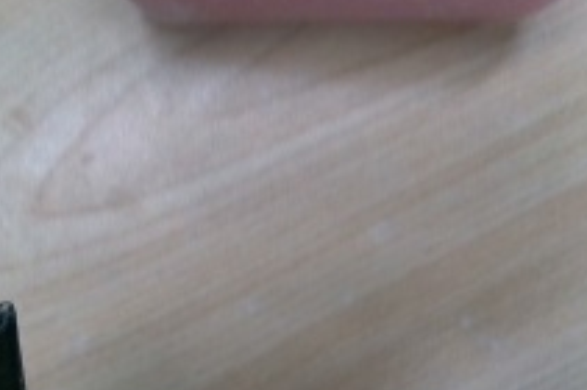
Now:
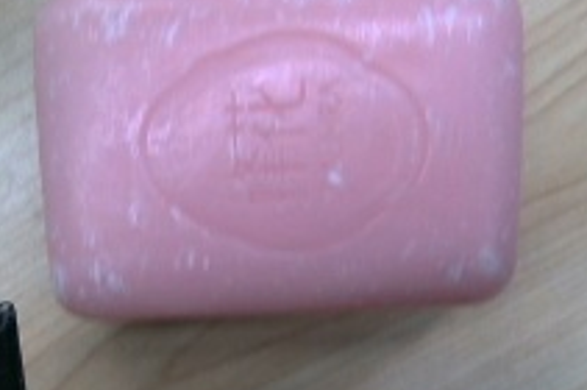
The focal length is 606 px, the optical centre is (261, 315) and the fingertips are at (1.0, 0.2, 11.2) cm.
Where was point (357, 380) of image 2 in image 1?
[414, 124]
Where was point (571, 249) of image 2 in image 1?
out of view
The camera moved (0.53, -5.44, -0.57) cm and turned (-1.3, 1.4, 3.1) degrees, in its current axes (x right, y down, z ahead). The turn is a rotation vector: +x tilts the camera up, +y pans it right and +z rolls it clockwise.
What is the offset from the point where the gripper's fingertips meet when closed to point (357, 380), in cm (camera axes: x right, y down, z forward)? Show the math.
Match in image 1: (414, 124)
Lens distortion: small
Without the rotation = (414, 124) rotated by (1.3, -1.4, -3.1) degrees = (389, 102)
Shift in y = 102 - 380 = -278 px
Pixels from centre = 102 - 315 = -213 px
Depth = (focal length · move down - pixels from centre · move ahead) / shift = (606 · (-5.44) - (-213) · (-0.57)) / (-278) = (-3296.64 - 121.41) / (-278) = -3418.05 / (-278) = 12.3 cm
Right of the camera = (x - centre x) · depth / focal length = (357 - 261) · 12.3 / 606 = 1.9 cm
Down from the camera = (y - centre y) · depth / focal length = (380 - 315) · 12.3 / 606 = 1.3 cm
From the fingertips = (right, down, depth) - fingertips = (1.9, 1.3, 12.3) - (1.0, 0.2, 11.2) = (0.9, 1.1, 1.1) cm
Would closing now pinch that exact spot? maybe
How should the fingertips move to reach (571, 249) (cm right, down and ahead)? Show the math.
Match in image 1: out of view, so can't triangulate
Depth ≈ 12.0 cm
Right of the camera = (x - centre x) · depth / focal length = (571 - 261) · 12.0 / 606 = 6.1 cm
Down from the camera = (y - centre y) · depth / focal length = (249 - 315) · 12.0 / 606 = -1.3 cm
From the fingertips = (right, down, depth) - fingertips = (6.1, -1.3, 12.0) - (1.0, 0.2, 11.2) = (5.1, -1.5, 0.8) cm
Would closing now pinch that exact spot? no
